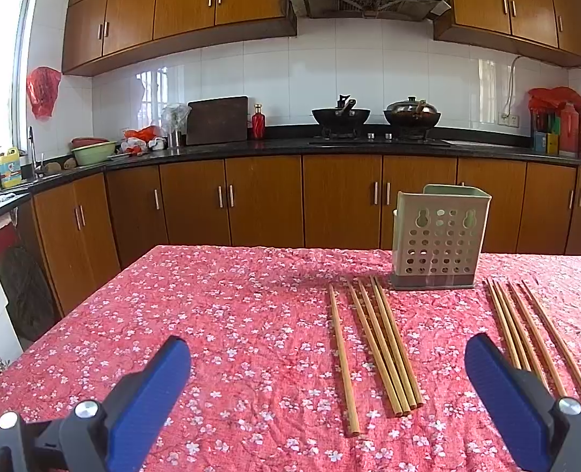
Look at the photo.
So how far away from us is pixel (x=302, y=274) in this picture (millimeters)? 522
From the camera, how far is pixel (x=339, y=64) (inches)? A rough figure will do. 74
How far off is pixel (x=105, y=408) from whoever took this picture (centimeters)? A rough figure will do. 7
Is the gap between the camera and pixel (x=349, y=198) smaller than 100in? yes
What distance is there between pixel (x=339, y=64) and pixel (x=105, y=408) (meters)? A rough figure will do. 2.16
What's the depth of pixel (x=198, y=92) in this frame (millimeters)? 2042
